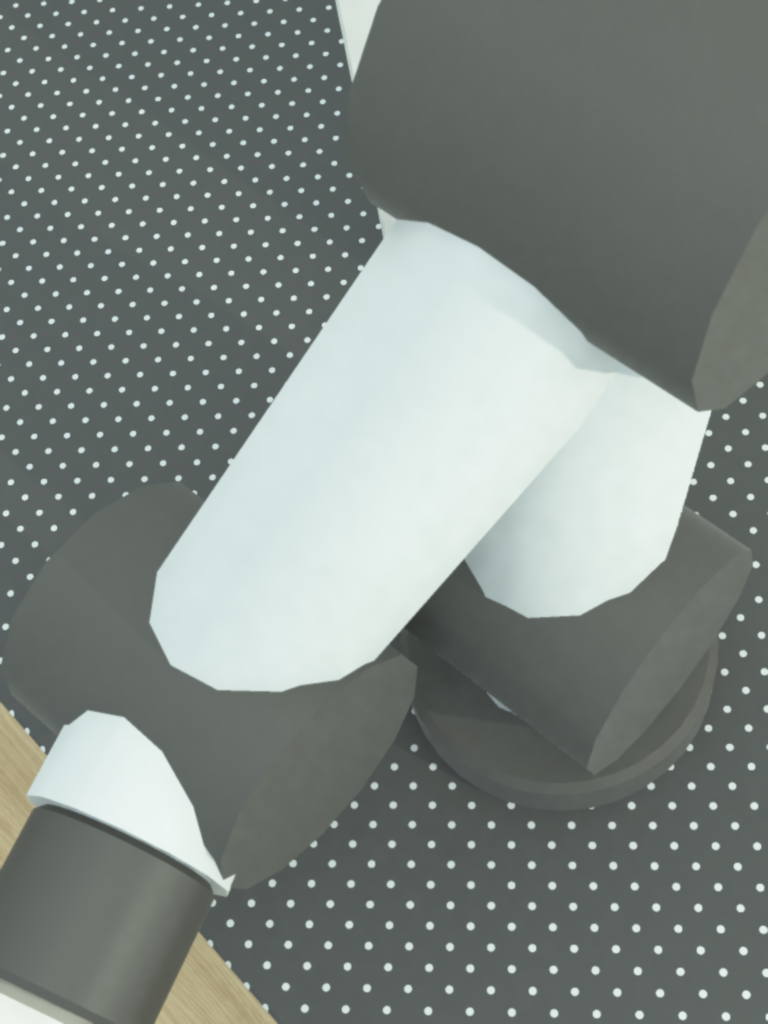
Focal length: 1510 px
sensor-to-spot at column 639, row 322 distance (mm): 381
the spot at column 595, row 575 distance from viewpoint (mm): 535
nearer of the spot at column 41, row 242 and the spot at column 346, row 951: spot at column 346, row 951
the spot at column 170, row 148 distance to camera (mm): 868
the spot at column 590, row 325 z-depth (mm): 400
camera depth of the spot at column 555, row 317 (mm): 411
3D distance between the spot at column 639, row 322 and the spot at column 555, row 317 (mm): 35
